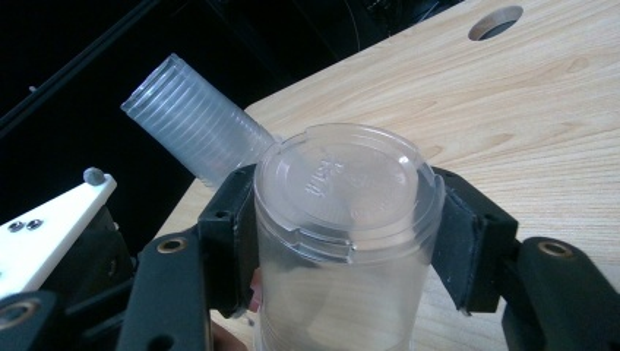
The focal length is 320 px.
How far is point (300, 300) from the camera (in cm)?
9.0
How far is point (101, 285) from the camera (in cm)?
13.0
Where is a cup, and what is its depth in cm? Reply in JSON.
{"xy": [350, 186], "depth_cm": 9.3}
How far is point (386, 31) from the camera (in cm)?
167.2
